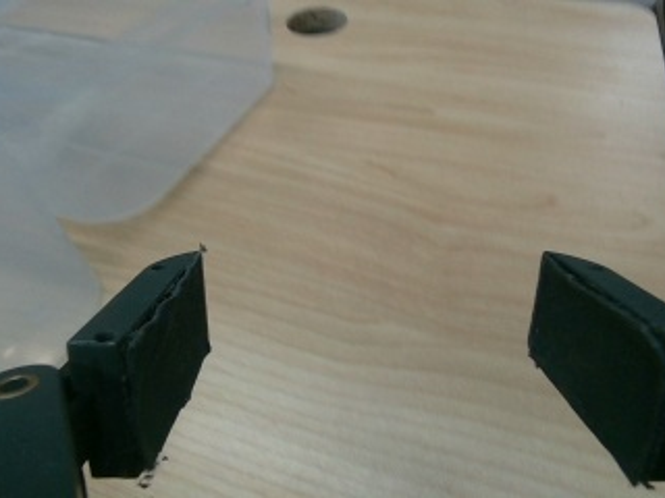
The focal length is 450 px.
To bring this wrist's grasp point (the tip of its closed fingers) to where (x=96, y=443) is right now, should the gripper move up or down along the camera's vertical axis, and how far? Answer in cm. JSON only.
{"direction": "down", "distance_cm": 2.2}

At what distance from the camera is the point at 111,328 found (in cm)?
6.6

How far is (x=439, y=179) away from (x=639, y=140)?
0.119 m

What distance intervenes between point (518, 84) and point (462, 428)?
0.230 metres

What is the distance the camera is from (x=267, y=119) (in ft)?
0.926

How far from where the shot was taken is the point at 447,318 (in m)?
0.189

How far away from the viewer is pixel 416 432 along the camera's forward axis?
0.527ft

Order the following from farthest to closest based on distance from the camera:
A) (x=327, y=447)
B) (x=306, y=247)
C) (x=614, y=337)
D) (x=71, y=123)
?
1. (x=71, y=123)
2. (x=306, y=247)
3. (x=327, y=447)
4. (x=614, y=337)

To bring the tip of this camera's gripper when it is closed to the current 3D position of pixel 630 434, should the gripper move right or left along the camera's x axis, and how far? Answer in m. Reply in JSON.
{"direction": "right", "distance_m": 0.038}

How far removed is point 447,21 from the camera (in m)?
0.354

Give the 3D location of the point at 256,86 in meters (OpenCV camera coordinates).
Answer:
(-0.050, -0.108, 0.297)

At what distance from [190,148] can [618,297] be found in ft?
0.796

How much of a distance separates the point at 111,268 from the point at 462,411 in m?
0.169

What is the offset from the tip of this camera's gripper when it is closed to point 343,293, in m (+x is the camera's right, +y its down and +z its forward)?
(-0.003, 0.013, 0.087)

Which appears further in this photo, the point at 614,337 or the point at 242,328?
the point at 242,328

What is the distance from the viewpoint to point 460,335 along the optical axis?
18.4 centimetres

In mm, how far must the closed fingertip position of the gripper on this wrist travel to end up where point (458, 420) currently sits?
84

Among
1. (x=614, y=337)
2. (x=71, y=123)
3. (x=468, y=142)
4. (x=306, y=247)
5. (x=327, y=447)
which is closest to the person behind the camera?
(x=614, y=337)

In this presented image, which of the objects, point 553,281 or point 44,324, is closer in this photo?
point 553,281

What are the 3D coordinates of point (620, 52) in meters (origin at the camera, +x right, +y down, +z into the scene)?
(0.200, -0.136, 0.312)

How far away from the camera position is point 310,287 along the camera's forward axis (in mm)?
202

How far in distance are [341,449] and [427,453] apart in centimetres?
3.0

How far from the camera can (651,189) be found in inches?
9.01

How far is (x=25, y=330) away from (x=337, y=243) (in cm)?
14.3

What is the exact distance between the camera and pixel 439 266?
0.675 ft

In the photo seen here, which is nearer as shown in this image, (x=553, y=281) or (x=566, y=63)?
(x=553, y=281)

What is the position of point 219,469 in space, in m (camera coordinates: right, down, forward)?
(-0.039, 0.077, 0.156)
